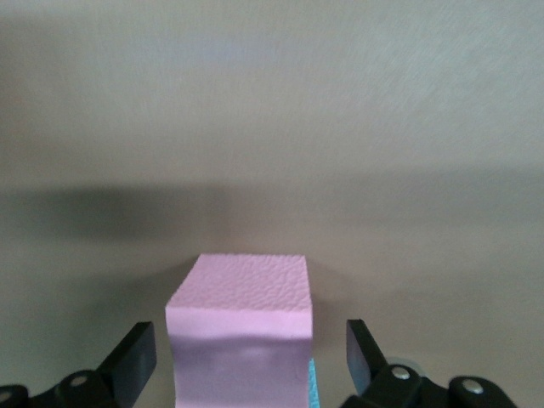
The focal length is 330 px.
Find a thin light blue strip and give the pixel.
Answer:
(311, 383)

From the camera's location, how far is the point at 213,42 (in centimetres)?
16.9

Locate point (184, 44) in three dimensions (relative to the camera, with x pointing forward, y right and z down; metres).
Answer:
(0.170, -0.046, -0.084)

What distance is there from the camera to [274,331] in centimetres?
13.3

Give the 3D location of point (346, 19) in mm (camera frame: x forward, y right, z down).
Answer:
(164, 36, -93)

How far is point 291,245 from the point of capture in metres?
0.191

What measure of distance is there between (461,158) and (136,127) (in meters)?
0.178

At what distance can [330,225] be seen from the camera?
18.8cm

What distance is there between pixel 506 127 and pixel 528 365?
0.146 meters

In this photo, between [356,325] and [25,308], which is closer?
[356,325]

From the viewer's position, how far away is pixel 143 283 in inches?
7.88

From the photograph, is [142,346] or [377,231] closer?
[142,346]

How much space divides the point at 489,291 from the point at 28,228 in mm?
276

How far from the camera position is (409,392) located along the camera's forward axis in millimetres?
95

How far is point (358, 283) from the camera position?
0.638 feet

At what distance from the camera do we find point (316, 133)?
177 mm

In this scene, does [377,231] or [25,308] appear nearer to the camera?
[377,231]

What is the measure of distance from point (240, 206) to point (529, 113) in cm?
16.0

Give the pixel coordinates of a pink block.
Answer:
(243, 293)
